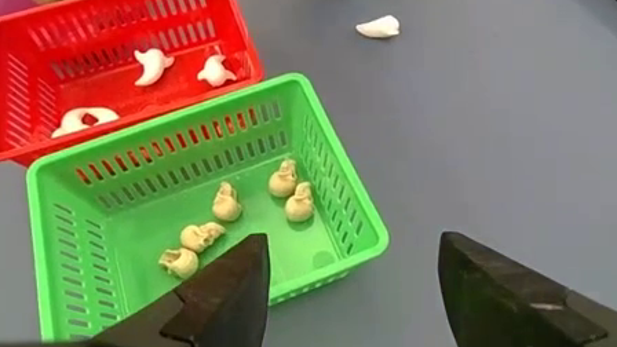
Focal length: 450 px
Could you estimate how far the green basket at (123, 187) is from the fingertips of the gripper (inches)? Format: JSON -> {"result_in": 7.4}
